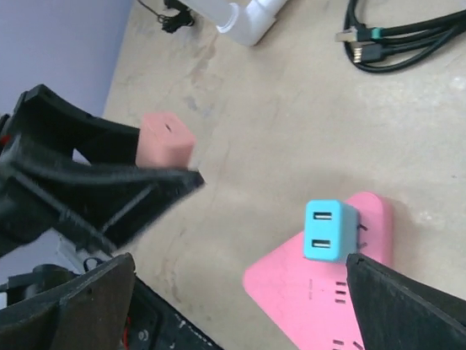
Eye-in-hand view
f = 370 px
approach-axis distance from the gripper tips to the pink socket strip at pixel [297, 286] = 62 mm
approach-axis distance from the gripper tips to the teal charger = 69 mm
